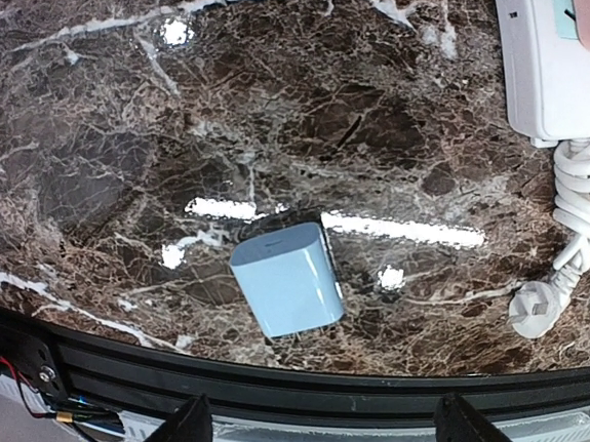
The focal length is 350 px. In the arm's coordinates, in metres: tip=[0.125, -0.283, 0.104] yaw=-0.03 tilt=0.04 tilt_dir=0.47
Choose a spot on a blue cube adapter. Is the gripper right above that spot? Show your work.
Blue cube adapter: at (281, 269)
Spot straight below the gripper: (320, 295)
Gap right in the image ≈ -0.015 m
Gap up in the image ≈ 0.014 m
Image right, in the arm's axes = (cos(yaw), sin(yaw)) = (cos(-0.03), sin(-0.03)) = (1.000, -0.030)
Image up, in the arm's axes = (-sin(yaw), cos(yaw)) = (0.030, 1.000)
Move = gap right × image right + gap up × image up = -0.015 × (1.000, -0.030) + 0.014 × (0.030, 1.000) = (-0.015, 0.014) m
New position = tip + move = (0.125, -0.283) + (-0.015, 0.014) = (0.110, -0.269) m
Distance to move = √((-0.015)² + 0.014²) = 0.021 m
Lined up (within 0.02 m)? 0.021 ≥ 0.02, so no
